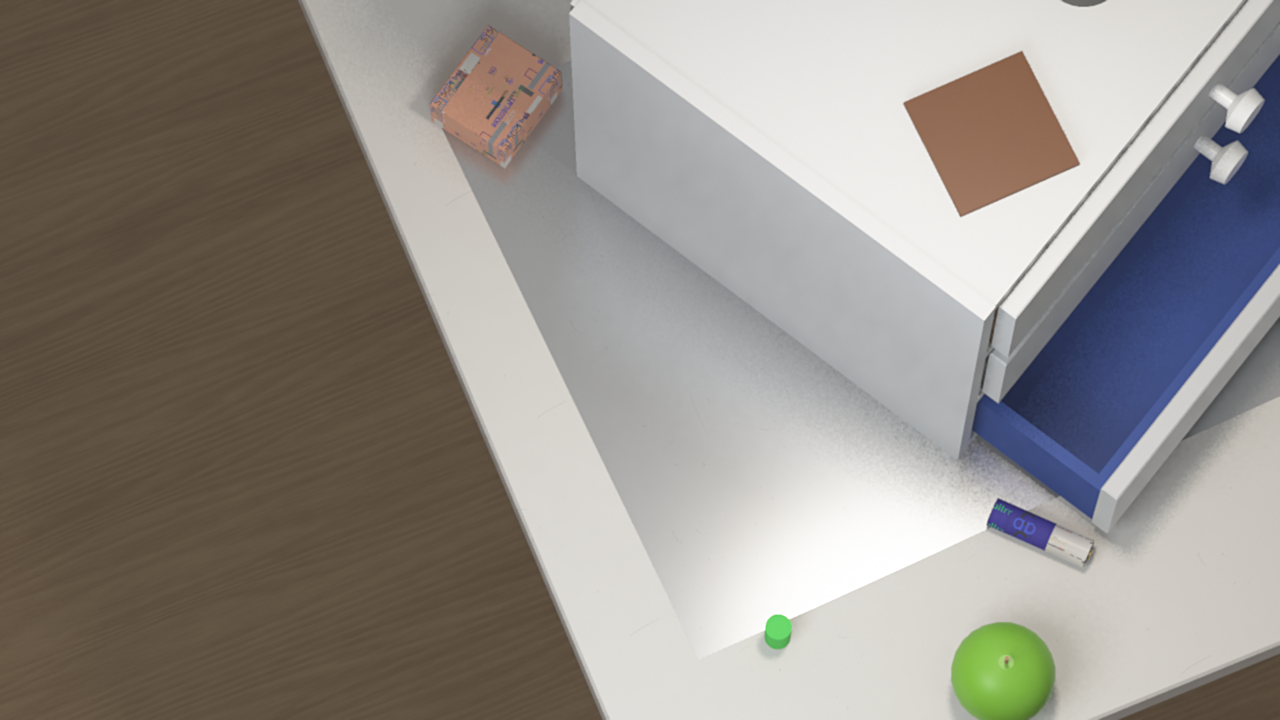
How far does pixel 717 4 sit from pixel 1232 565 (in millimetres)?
497

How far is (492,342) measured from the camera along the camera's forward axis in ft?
10.645

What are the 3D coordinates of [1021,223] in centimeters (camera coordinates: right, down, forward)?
(21.7, -7.8, 297.0)

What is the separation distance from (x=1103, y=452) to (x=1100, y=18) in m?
0.324

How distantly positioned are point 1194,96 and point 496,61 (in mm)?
486

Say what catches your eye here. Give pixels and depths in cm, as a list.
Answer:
- box (496, 96): 325.9 cm
- cap (778, 631): 316.2 cm

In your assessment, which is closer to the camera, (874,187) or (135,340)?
(874,187)

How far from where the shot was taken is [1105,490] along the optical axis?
3.123 metres

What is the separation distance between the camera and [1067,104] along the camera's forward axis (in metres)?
2.992

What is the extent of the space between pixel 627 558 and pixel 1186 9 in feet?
1.631

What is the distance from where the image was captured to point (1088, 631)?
3.187 metres

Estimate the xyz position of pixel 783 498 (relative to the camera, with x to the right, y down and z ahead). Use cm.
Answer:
(8.8, 8.5, 321.3)

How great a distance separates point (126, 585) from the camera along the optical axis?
13.095ft

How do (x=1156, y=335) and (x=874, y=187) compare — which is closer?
(x=874, y=187)

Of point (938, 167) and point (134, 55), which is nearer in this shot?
point (938, 167)

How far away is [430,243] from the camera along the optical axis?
326.4 centimetres

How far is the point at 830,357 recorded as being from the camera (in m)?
3.225

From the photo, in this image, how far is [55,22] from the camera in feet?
13.551
